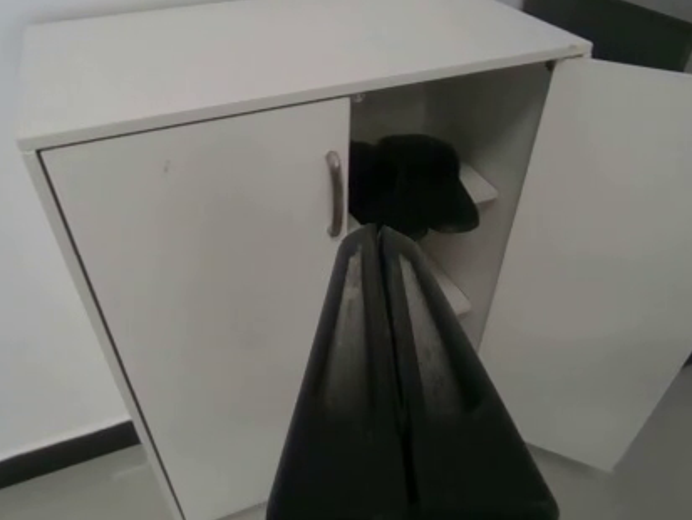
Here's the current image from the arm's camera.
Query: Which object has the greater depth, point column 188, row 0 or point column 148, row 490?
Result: point column 148, row 490
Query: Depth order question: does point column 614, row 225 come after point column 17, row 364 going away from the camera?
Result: nope
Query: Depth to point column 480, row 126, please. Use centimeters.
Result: 79.3
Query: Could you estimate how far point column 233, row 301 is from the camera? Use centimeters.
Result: 59.4
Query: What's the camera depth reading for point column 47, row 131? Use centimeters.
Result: 40.9
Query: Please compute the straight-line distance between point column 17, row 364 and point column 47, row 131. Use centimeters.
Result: 66.3
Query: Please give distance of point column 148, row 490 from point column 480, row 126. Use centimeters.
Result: 90.6
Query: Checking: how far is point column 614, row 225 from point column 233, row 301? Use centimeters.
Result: 47.4
